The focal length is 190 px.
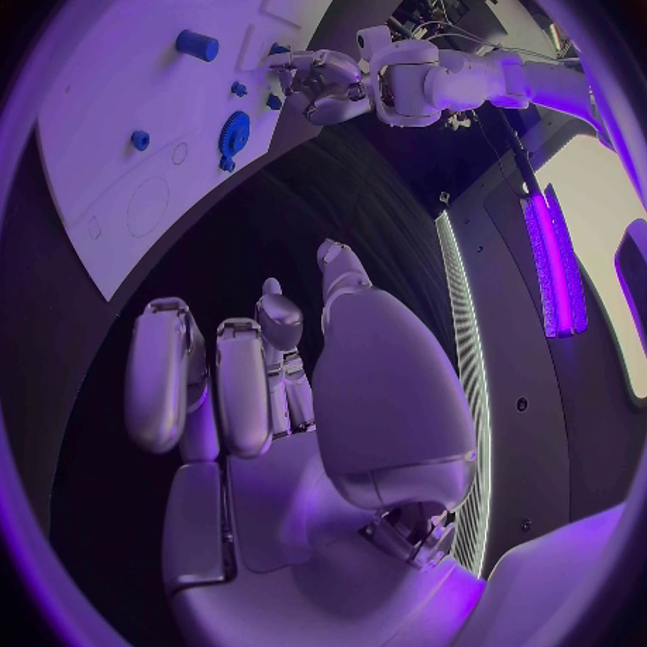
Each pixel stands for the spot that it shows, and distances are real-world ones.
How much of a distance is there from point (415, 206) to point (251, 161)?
2.462 metres

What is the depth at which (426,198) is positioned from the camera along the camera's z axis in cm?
249.4

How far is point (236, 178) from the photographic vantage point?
1.077ft

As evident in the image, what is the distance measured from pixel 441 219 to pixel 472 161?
2.980 feet

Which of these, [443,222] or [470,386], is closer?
[470,386]

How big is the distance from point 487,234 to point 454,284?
64.9 cm

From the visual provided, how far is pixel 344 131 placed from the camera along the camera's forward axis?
1677mm

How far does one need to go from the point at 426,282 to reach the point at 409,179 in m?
1.738

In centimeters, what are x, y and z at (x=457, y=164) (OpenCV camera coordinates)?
(197.2, -186.6, 200.2)

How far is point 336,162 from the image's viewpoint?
4.015 ft

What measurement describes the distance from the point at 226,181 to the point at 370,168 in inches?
70.51

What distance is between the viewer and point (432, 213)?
2.628 m

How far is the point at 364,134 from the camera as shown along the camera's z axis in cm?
211.1

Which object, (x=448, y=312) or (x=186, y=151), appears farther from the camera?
(x=448, y=312)

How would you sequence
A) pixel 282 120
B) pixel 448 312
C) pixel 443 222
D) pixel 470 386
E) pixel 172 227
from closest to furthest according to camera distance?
pixel 172 227 → pixel 282 120 → pixel 470 386 → pixel 448 312 → pixel 443 222

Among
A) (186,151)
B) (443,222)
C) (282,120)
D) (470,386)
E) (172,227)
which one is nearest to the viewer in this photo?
(186,151)

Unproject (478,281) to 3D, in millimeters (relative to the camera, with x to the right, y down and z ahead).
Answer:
(1584, -339, 1548)

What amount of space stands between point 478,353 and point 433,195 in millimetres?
2175

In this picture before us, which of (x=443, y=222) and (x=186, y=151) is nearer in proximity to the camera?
(x=186, y=151)

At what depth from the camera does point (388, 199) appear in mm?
1586

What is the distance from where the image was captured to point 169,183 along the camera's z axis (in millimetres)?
166

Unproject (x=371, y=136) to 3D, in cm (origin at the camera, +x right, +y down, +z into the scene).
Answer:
(66.9, -208.5, 210.5)

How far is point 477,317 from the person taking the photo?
1427 mm
